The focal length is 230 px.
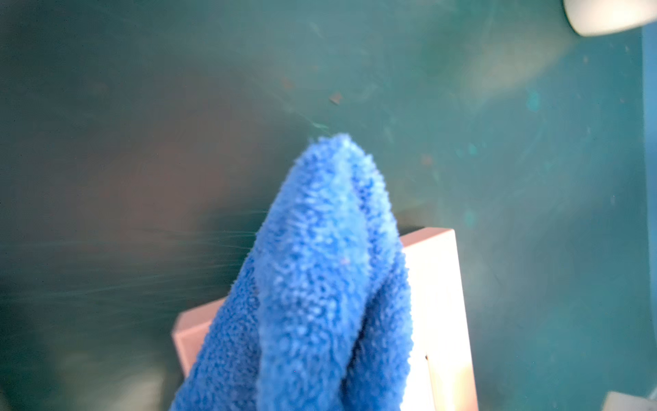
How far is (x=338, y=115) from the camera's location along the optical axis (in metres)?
0.121

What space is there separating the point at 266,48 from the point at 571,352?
0.357 m

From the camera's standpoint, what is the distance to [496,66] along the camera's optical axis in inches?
6.46

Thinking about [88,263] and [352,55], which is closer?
[88,263]

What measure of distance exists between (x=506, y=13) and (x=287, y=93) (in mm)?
178

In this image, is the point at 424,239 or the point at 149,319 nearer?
the point at 149,319

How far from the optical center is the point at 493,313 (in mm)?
177

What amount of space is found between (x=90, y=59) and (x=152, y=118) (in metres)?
0.025

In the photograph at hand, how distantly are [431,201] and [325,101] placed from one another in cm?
8.8

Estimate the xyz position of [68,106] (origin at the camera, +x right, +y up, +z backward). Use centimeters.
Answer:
(-9.2, 3.6, -8.2)

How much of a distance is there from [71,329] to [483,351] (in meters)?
0.241

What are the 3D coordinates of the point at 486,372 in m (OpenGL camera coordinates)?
(0.125, -0.116, -0.178)

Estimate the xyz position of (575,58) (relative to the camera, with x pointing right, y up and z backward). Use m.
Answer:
(0.218, 0.127, -0.201)

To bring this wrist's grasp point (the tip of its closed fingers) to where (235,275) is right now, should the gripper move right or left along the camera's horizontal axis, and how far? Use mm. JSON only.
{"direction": "left", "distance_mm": 42}

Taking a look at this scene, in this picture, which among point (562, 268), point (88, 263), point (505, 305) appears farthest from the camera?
point (562, 268)

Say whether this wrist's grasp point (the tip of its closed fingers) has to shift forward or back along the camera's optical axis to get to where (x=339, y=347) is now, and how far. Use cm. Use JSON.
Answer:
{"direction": "back", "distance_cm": 3.6}

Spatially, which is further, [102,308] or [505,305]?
[505,305]

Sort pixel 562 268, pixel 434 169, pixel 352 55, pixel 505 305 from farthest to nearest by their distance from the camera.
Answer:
pixel 562 268
pixel 505 305
pixel 434 169
pixel 352 55

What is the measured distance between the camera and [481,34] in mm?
157

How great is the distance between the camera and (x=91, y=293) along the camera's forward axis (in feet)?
0.285

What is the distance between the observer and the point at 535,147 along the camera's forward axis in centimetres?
18.7

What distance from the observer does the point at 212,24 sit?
97 mm

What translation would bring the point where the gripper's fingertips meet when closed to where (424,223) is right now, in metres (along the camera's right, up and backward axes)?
(0.063, 0.044, -0.052)

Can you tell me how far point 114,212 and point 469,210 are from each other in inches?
7.76

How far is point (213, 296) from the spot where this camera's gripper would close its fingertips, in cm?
5.3

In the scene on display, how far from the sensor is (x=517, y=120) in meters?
0.177

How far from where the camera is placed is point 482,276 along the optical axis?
171 mm
